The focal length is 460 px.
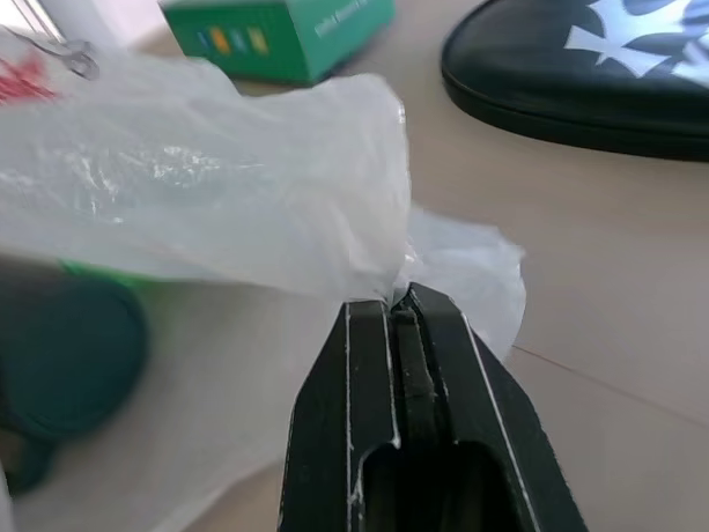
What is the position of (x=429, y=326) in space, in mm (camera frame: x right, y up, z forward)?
(12, -9, 71)

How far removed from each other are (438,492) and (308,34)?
378 millimetres

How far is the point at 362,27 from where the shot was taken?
0.404 metres

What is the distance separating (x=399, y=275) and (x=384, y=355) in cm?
2.9

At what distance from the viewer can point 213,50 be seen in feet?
1.429

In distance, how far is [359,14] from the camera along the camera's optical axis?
397 mm

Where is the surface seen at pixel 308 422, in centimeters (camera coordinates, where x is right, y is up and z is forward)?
(-0.6, -2.0, 5.9)

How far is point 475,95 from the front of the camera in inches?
12.23

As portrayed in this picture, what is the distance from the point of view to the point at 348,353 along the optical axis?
68mm

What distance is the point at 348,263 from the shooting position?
94 mm

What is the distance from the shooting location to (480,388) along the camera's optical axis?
6.2 centimetres

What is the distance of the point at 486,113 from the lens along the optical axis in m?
0.307

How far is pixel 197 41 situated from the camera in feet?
1.443

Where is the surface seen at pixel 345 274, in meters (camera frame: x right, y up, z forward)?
(-0.002, -0.002, 0.094)

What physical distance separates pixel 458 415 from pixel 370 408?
1.1 cm

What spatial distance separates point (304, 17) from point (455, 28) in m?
0.123
